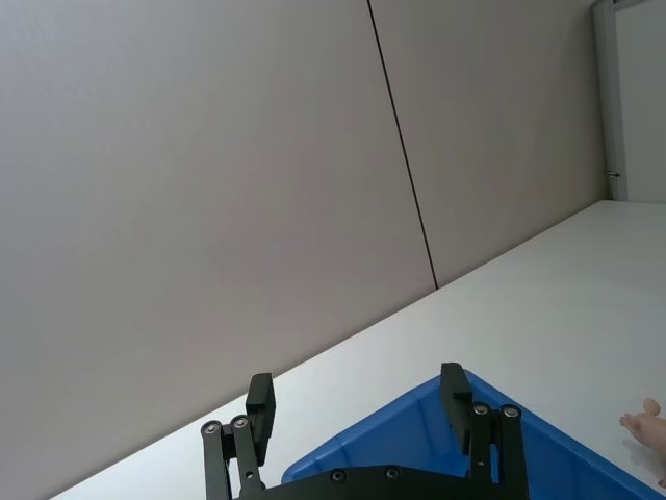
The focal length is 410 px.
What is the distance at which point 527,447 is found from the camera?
298 mm

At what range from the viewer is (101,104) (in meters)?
0.426

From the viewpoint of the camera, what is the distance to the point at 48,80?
404mm

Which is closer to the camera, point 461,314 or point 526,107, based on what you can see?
point 461,314

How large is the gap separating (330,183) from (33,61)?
1.122ft

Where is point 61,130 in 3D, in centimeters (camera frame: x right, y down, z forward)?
(-27.8, -11.5, 41.4)

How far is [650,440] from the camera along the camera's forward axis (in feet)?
0.932

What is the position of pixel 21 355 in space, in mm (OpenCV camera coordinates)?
(-323, 115, 419)

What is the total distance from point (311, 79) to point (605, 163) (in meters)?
0.607

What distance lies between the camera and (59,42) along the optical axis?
0.404m

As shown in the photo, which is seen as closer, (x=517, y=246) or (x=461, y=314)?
(x=461, y=314)

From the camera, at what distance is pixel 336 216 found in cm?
56.5

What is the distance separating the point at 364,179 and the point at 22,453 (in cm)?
50.7

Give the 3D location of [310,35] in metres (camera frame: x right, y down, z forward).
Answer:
(-0.030, -0.261, 0.512)

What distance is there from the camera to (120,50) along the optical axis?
0.427 meters

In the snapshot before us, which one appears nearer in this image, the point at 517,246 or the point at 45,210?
the point at 45,210

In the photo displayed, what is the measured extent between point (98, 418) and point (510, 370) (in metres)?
0.462

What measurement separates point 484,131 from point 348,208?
26.6 cm

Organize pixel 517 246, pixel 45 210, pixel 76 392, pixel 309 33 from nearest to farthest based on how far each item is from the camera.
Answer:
1. pixel 45 210
2. pixel 76 392
3. pixel 309 33
4. pixel 517 246

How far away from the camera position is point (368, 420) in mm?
328

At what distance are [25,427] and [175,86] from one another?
1.308 ft

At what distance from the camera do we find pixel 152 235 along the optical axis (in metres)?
0.464

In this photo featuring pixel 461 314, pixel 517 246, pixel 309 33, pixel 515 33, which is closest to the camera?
pixel 309 33
